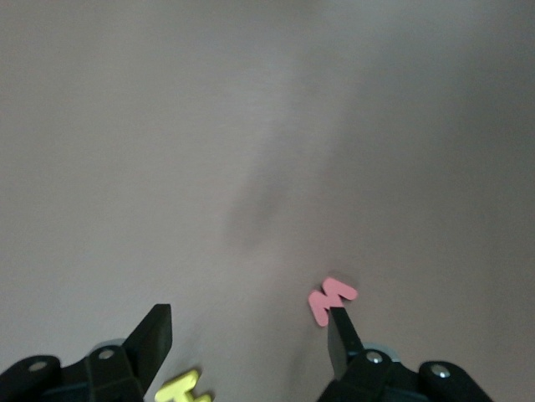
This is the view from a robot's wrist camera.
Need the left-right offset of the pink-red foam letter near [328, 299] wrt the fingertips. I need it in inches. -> right: 2.1 inches
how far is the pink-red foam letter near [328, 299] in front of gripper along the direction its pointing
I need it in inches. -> 2.7 inches
